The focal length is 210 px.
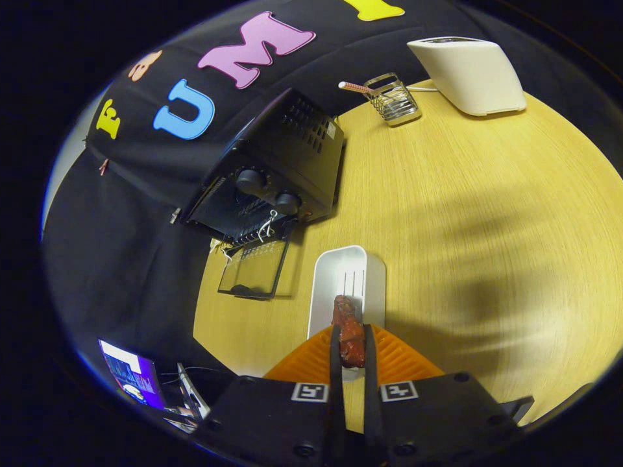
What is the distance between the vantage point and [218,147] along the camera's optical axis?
0.80 metres

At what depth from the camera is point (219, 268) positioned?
2.140ft

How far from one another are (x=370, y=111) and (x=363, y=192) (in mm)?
325

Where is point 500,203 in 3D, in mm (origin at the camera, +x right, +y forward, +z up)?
(186, 149, 38)

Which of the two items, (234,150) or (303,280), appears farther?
(303,280)

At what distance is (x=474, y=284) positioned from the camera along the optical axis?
5.56 inches

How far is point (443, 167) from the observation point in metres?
0.22

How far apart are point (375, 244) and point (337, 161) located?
20.0cm

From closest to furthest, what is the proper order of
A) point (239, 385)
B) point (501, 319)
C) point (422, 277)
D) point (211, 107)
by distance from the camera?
point (239, 385)
point (501, 319)
point (422, 277)
point (211, 107)

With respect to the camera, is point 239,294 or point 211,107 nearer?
point 239,294

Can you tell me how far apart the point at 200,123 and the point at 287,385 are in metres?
0.98

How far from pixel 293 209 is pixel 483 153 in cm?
27.2

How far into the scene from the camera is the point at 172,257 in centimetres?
98.4

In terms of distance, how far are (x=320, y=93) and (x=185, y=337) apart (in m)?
1.37

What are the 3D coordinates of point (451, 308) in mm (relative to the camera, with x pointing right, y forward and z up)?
(121, 147, -77)

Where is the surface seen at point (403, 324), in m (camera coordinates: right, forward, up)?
(0.086, 0.174, -0.102)

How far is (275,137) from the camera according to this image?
0.26 m

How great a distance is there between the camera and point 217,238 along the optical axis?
0.49 metres

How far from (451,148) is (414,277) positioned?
21.0 cm

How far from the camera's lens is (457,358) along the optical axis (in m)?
0.12

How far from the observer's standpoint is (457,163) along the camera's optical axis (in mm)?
208

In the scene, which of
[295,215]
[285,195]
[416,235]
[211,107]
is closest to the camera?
[416,235]

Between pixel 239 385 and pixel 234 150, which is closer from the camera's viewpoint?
pixel 239 385
